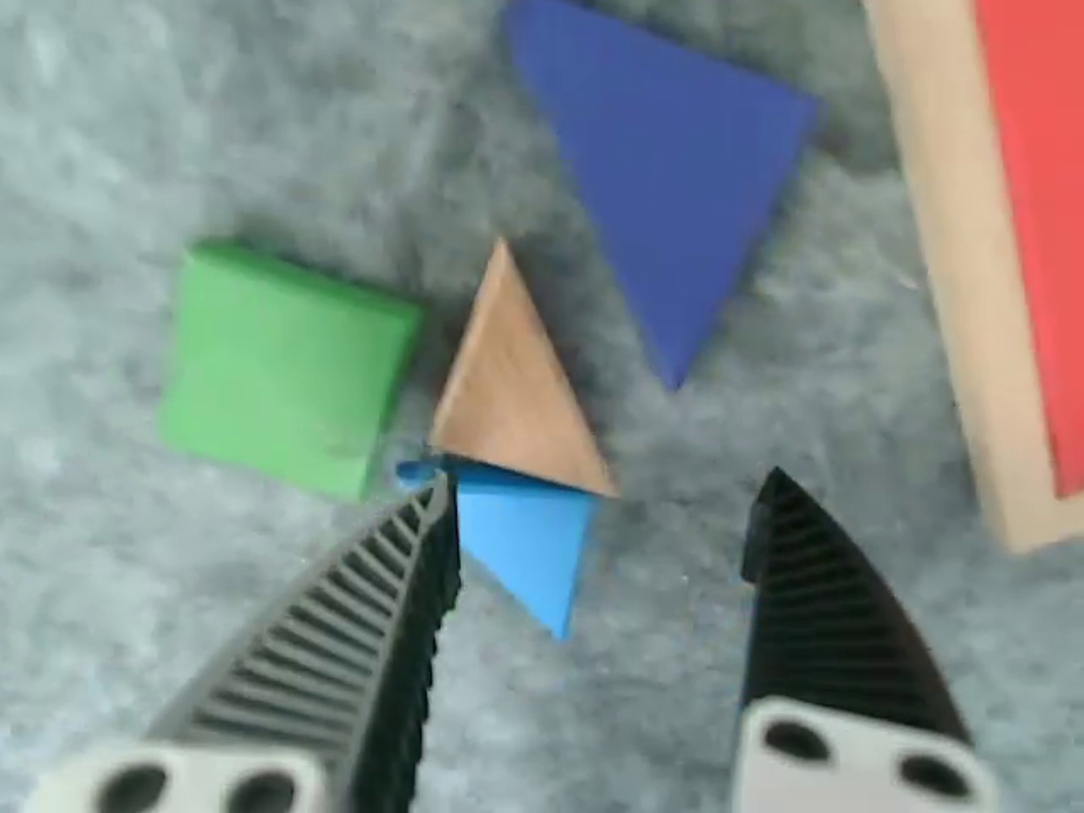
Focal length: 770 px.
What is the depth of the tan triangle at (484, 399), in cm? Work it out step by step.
Actual span: about 2.1 cm
Opposite edges: (432, 423), (560, 365)
Span in pixels = sqrt((560 - 432)^2 + (423 - 365)^2) = 141 px
Depth = focal length * actual span / span in pixels = 770 * 2.1 / 141 = 11.5 cm
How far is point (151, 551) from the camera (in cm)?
13.6
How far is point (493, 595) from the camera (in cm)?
14.1
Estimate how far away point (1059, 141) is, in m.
0.101
